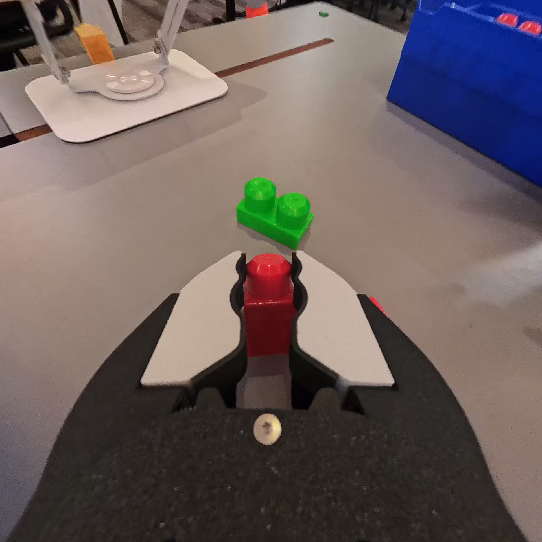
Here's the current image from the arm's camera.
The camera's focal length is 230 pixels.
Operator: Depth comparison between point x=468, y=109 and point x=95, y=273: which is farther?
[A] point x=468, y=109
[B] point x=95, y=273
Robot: [A]
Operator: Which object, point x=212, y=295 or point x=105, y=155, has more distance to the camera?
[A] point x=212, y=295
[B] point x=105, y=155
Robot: [B]
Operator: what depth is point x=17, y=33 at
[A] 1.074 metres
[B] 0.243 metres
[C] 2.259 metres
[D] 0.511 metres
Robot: [A]
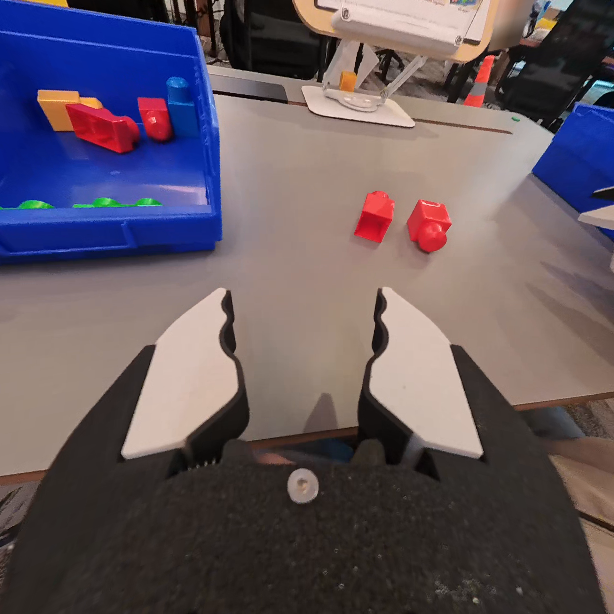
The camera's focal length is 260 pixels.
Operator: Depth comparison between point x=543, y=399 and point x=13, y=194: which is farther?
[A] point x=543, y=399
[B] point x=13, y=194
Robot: [B]
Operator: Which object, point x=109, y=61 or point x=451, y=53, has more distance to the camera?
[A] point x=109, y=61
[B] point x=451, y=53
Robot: [B]
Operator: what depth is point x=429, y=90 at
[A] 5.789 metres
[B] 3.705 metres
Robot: [B]
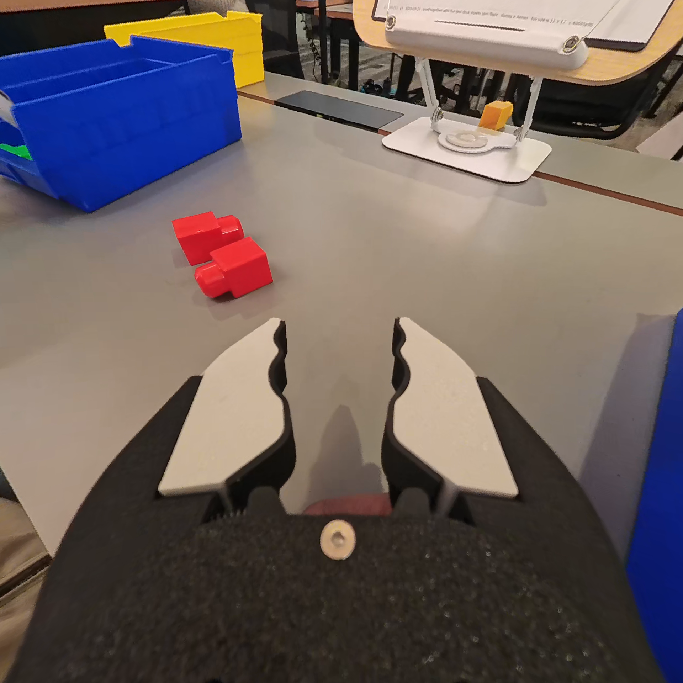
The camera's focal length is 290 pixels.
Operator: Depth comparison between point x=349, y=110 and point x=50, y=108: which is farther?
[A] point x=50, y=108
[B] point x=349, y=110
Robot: [B]
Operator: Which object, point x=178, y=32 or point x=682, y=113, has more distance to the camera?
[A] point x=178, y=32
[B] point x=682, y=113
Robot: [B]
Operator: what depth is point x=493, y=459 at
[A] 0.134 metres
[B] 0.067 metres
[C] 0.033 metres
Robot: [B]
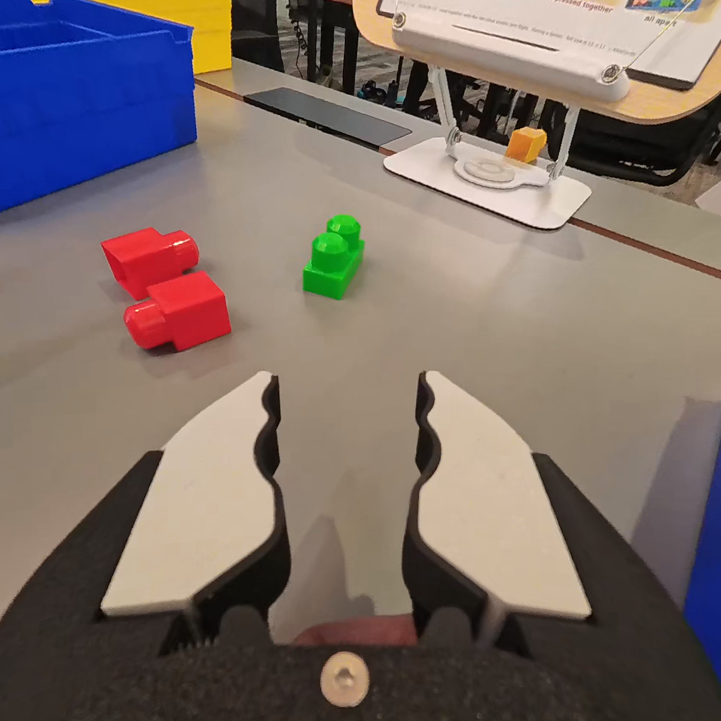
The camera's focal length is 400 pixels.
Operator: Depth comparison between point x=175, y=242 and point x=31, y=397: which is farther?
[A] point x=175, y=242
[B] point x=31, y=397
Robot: [A]
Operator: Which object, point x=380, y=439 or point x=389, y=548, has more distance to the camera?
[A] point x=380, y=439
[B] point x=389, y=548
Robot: [A]
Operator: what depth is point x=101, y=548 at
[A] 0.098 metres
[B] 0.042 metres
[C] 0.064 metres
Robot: [C]
